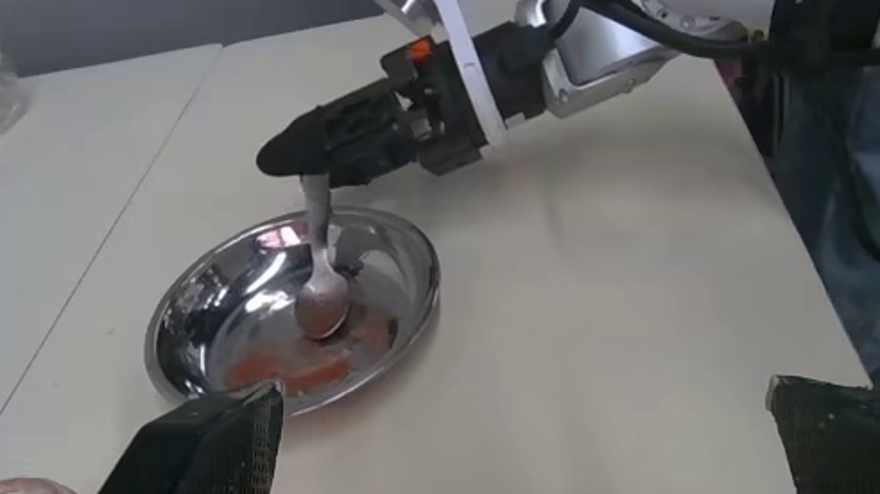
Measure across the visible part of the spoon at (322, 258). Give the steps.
Real span ≈ 8.2 cm
Edge pixels: (322, 174), (322, 339)
Span in the image = 339 − 174 = 165 px
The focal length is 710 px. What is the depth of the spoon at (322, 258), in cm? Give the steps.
Distance = focal length × real span ÷ span in the image = 710 × 8.2 ÷ 165 = 35.3 cm
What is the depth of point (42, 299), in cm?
40.7
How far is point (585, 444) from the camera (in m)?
0.27
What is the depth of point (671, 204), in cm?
35.6
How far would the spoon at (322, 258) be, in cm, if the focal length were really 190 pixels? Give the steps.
Distance = focal length × real span ÷ span in the image = 190 × 8.2 ÷ 165 = 9.4 cm
